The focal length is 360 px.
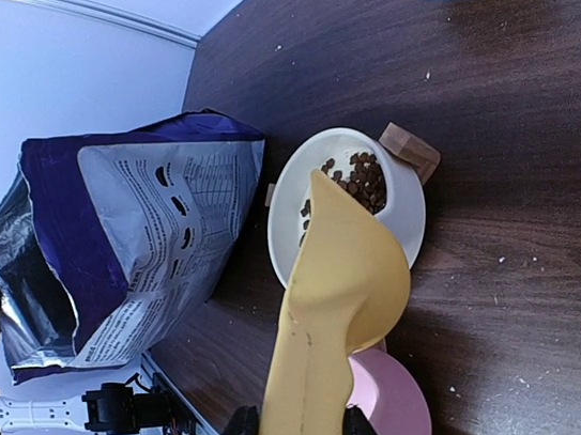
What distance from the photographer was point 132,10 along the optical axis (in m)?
0.665

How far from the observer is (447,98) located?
0.789ft

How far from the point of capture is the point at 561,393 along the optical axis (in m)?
0.146

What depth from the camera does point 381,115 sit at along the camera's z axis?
29.1 centimetres

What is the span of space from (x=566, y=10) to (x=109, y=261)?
0.339 m

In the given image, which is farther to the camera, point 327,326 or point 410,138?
point 410,138

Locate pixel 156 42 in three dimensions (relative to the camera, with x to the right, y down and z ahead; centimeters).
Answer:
(-31.6, -41.6, 75.2)

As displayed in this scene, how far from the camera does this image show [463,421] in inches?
7.48

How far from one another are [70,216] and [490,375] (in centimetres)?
27.1

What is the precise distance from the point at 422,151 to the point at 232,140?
0.190m

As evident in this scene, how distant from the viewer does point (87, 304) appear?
0.179 metres

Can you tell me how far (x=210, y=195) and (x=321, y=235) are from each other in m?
0.208

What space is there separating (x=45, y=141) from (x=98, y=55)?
0.643 meters

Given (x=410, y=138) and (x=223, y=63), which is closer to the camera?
(x=410, y=138)

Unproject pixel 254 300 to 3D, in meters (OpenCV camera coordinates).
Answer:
(-0.041, 0.094, 0.400)

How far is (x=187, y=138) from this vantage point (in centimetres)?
30.2

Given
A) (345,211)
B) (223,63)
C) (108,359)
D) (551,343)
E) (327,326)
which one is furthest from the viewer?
(223,63)

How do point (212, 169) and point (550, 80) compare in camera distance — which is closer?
point (550, 80)

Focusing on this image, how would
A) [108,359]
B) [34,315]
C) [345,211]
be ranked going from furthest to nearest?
[108,359], [34,315], [345,211]

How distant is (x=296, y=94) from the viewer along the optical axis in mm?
395

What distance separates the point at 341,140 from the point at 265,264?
180 millimetres

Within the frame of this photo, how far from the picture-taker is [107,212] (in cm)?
21.2

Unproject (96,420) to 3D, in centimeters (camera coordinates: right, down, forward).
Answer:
(-30.5, 31.6, 45.1)
